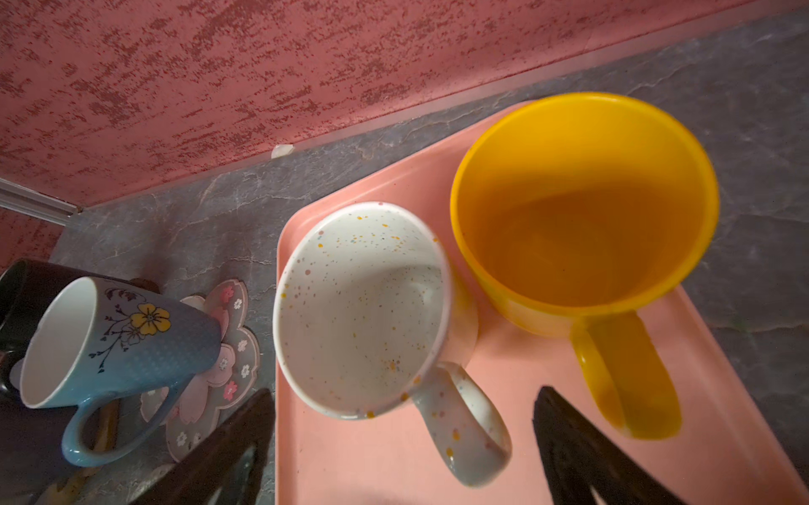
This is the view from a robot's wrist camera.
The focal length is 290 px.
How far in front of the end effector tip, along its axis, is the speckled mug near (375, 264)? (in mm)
Around 95 mm
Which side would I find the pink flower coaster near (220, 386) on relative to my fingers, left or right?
Left
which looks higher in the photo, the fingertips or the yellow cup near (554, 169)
The yellow cup near (554, 169)
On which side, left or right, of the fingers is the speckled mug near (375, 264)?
Left
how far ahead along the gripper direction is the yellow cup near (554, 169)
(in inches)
Around 3.1 in
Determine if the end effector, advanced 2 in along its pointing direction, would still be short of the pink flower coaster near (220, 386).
Yep
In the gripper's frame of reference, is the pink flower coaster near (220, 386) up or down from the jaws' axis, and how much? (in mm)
140 mm down
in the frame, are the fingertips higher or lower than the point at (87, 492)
Higher
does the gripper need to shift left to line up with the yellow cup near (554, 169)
Nope
